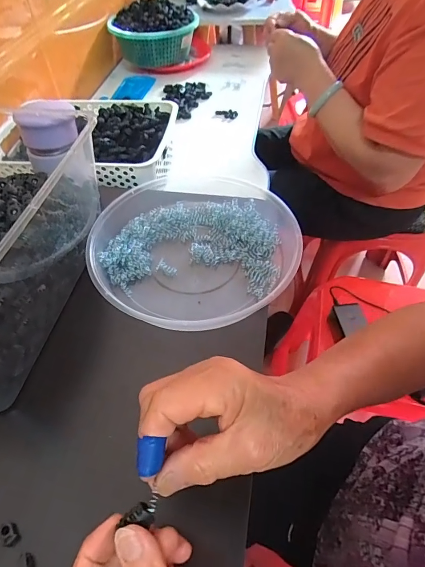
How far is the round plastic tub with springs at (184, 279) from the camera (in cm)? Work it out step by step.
Edge pixels: (85, 254), (302, 254)
True size ≈ 26.1 cm
Size in the image = 302 − 85 = 217 px
Focal length ≈ 360 px
Depth = focal length × true size ÷ size in the image = 360 × 26.1 ÷ 217 = 43.3 cm
